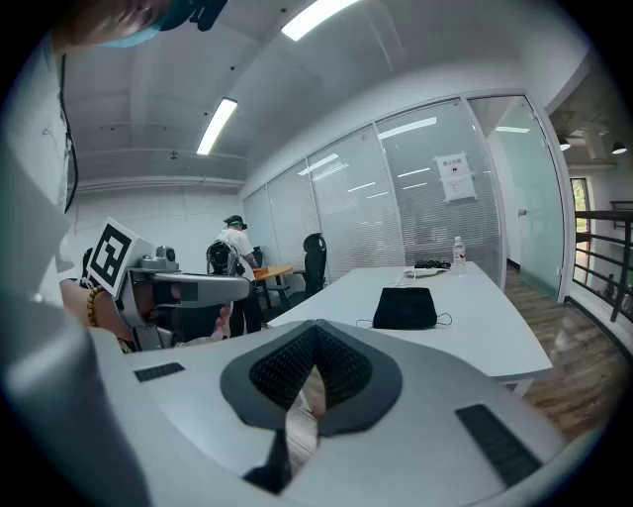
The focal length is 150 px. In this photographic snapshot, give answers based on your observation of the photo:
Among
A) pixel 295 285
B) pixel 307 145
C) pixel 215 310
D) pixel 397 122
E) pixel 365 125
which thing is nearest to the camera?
pixel 215 310

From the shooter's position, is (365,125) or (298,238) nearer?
(365,125)

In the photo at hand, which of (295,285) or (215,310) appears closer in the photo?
(215,310)

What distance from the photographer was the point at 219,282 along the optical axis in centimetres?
12.7

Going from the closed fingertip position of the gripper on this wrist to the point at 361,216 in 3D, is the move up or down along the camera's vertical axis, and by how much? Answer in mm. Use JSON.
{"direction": "up", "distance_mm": 461}

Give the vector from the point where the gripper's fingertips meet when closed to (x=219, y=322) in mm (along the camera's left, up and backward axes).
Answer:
(112, -35, -45)

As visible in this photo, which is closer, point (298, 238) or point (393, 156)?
point (393, 156)

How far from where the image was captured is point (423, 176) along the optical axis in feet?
4.16

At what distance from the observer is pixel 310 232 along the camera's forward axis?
2.31 m

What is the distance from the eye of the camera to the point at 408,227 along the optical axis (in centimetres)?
146.5

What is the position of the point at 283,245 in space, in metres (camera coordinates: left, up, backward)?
(0.630, 0.082, -2.743)

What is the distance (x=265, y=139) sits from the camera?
261.3cm

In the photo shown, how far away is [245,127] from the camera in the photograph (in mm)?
2328

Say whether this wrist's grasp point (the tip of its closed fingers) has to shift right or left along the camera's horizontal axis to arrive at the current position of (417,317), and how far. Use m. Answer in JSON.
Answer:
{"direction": "right", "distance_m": 0.375}

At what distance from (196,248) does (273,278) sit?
1.85m

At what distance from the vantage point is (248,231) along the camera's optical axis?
347.1 cm

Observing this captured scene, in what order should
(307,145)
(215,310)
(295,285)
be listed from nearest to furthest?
(215,310), (307,145), (295,285)

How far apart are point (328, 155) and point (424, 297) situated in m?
2.04

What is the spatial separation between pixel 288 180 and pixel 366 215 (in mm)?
1502

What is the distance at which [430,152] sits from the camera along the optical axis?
1162 mm

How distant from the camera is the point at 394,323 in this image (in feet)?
1.52

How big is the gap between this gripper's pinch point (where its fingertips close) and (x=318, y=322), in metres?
0.009

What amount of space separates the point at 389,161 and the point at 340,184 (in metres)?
0.67

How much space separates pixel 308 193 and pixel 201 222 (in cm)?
256.8

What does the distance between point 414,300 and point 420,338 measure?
0.25 metres

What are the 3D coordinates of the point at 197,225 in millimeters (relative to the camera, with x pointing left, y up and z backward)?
(2662, 537, -2775)

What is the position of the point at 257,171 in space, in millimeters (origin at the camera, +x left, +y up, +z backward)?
(1300, 1700, -2926)
